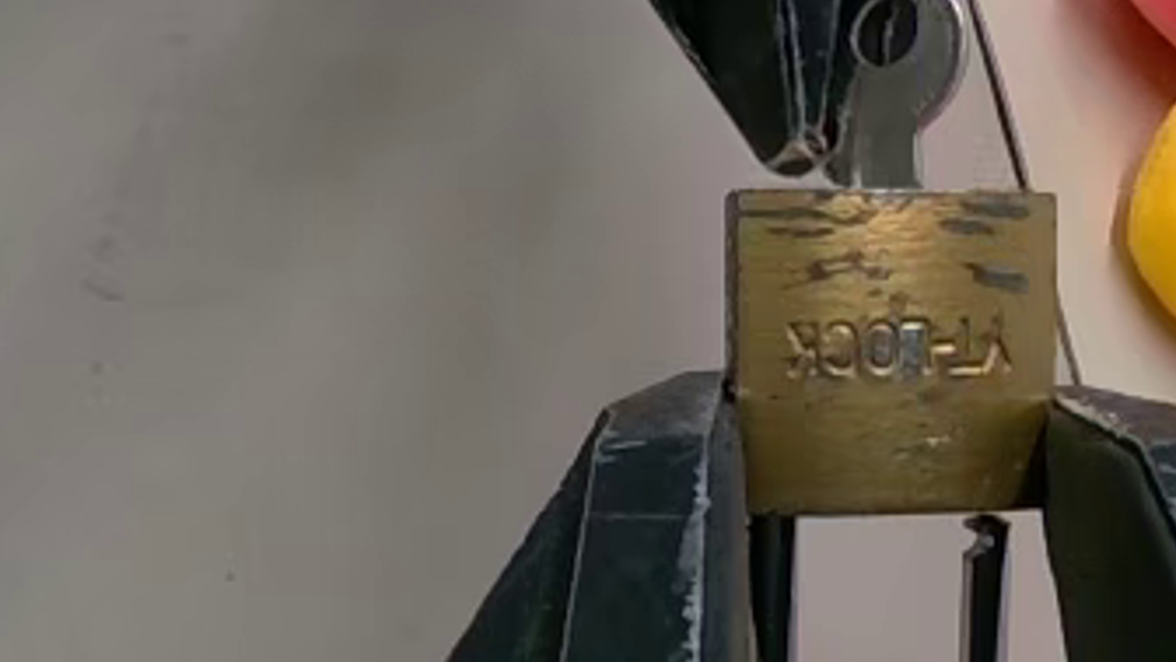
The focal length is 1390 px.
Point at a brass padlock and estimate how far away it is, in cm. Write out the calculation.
Pixel: (894, 320)
Edges: (729, 352), (1055, 352)
Apparent size = 1055 - 729 = 326 px
True size ≈ 2.6 cm
Distance = focal length · true size / apparent size = 1390 · 2.6 / 326 = 11.1 cm
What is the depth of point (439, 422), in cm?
20.9
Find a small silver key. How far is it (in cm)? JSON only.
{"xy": [911, 33], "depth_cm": 11.8}
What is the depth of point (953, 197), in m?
0.112
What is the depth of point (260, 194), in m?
0.207
